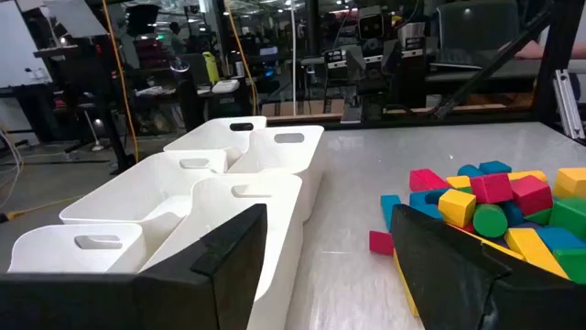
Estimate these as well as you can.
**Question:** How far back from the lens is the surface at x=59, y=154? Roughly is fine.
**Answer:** Around 378 centimeters.

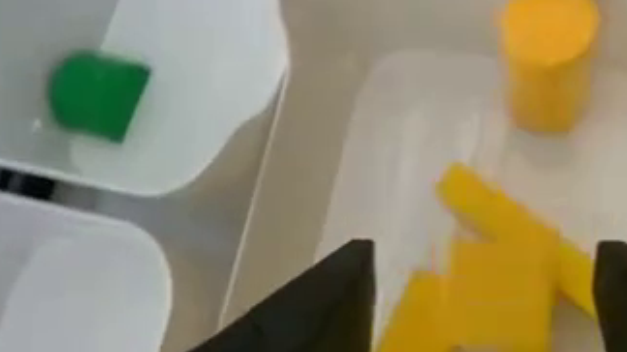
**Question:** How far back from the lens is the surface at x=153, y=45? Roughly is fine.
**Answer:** Around 31 centimeters.

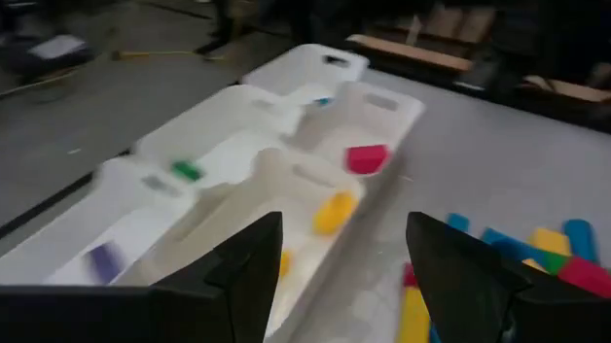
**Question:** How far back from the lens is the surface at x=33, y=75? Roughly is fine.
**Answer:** Around 251 centimeters.

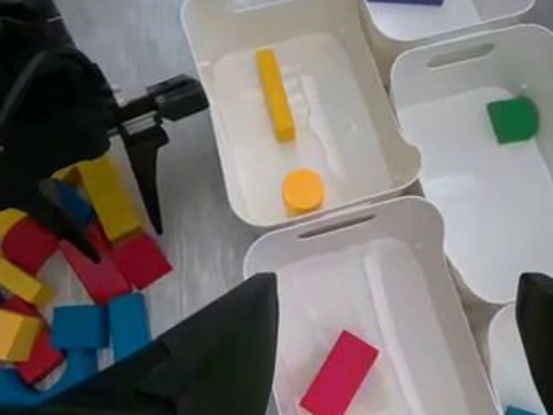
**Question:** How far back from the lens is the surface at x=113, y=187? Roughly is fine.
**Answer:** Around 43 centimeters.

